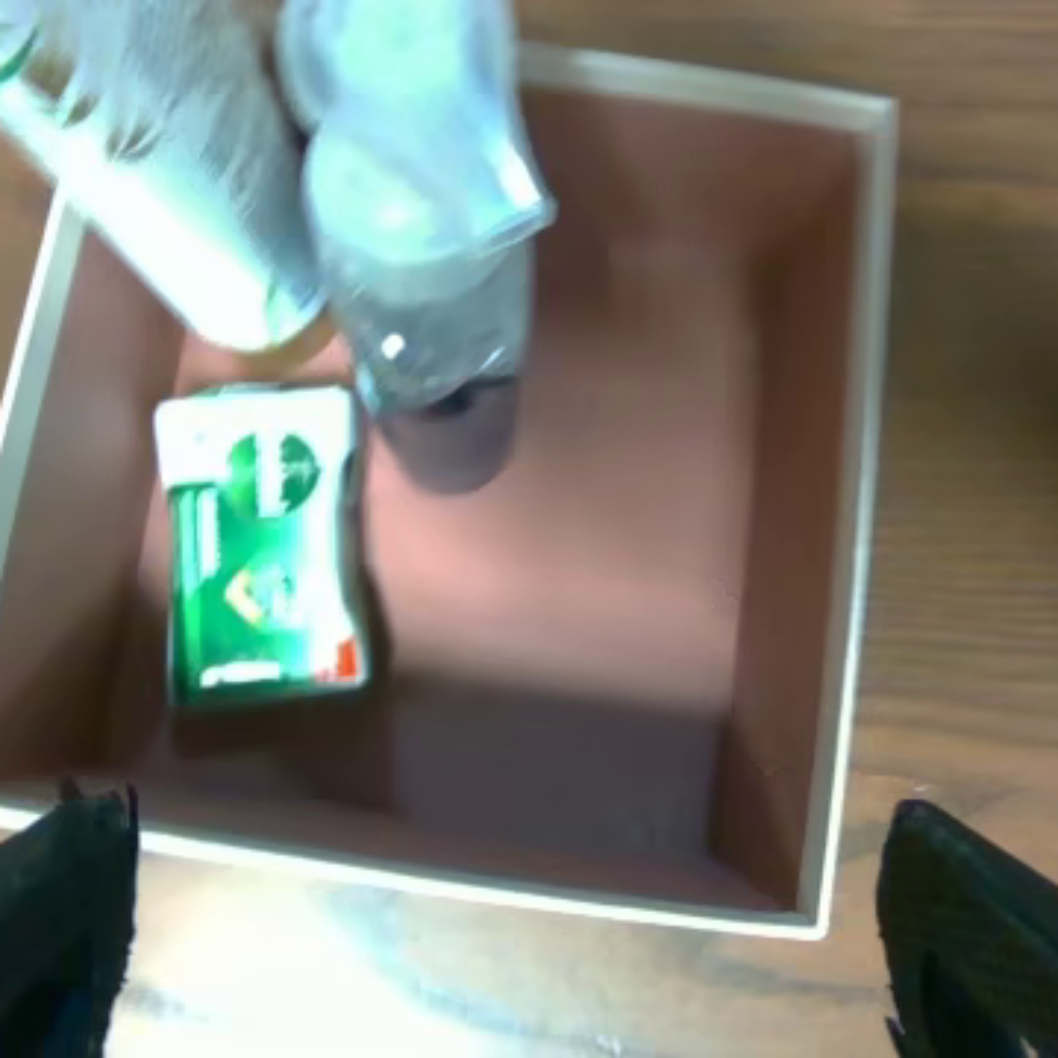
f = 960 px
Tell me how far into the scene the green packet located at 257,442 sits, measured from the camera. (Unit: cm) 27.0 cm
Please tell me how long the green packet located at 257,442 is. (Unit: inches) 3.5 in
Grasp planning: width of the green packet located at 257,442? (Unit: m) 0.049 m
